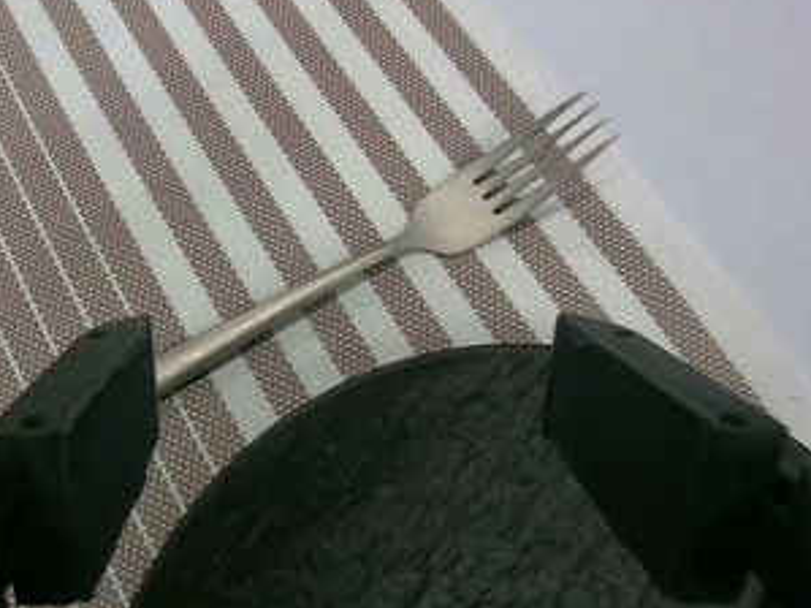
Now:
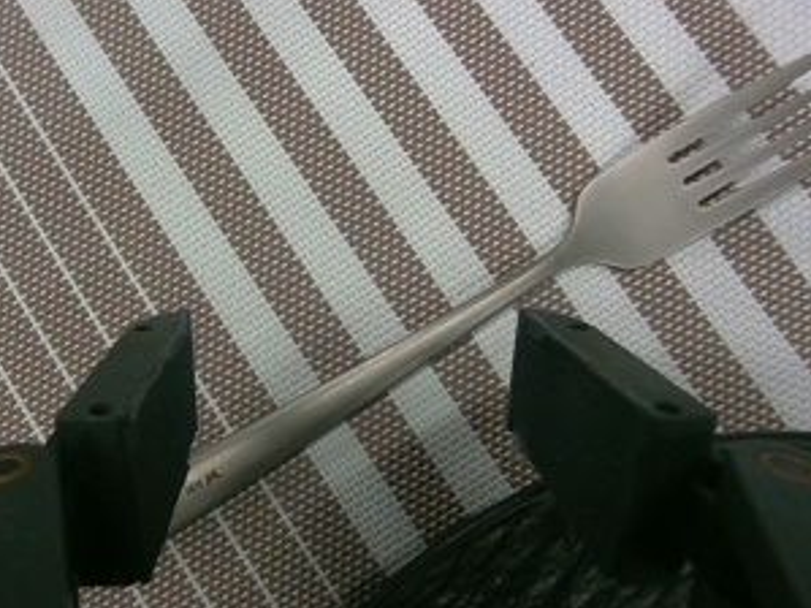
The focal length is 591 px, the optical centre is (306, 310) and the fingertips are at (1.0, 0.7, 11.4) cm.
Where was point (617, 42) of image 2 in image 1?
[437, 103]
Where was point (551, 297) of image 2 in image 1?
[395, 272]
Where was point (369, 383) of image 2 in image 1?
[257, 323]
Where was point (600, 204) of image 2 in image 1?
[429, 212]
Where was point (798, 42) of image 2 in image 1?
[546, 103]
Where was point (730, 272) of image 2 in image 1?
[520, 261]
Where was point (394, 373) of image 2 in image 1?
[276, 318]
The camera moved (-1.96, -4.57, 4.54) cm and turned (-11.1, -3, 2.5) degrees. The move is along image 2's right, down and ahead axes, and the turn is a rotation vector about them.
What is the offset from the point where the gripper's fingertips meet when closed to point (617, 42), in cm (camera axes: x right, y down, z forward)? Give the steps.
In image 1: (437, 103)
Lens distortion: small
Corrected for the turn = (437, 103) rotated by (11.1, 3, -2.5) degrees = (471, -48)
Disparity in x = 471 − 617 = -146 px
Pixels from centre = 471 − 306 = 165 px
Depth = (focal length × move right − pixels from centre × move ahead) / disparity = (591 × (-1.96) − 165 × 4.54) / (-146) = (-1158.36 − 749.1) / (-146) = -1907.46 / (-146) = 13.1 cm
Right of the camera = (x − centre x) × depth / focal length = (617 − 306) × 13.1 / 591 = 6.9 cm
Down from the camera = (y − centre y) × depth / focal length = (42 − 310) × 13.1 / 591 = -5.9 cm
Offset = (right, down, depth) − fingertips = (6.9, -5.9, 13.1) − (1.0, 0.7, 11.4) = (5.9, -6.6, 1.7) cm
Would the fingertips close on that exact spot? no
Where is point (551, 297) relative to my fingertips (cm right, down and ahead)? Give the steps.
In image 1: (395, 272)
Lens distortion: small
Corrected for the turn = (395, 272) rotated by (11.1, 3, -2.5) degrees = (426, 148)
Disparity in y = 148 − 297 = -149 px
Pixels from centre = 148 − 310 = -162 px
Depth = (focal length × move down − pixels from centre × move ahead) / disparity = (591 × (-4.57) − (-162) × 4.54) / (-149) = (-2700.87 − (-735.48)) / (-149) = -1965.39 / (-149) = 13.2 cm
Right of the camera = (x − centre x) × depth / focal length = (551 − 306) × 13.2 / 591 = 5.5 cm
Down from the camera = (y − centre y) × depth / focal length = (297 − 310) × 13.2 / 591 = -0.3 cm
Offset = (right, down, depth) − fingertips = (5.5, -0.3, 13.2) − (1.0, 0.7, 11.4) = (4.5, -1.0, 1.8) cm
Would the fingertips close on that exact spot? no
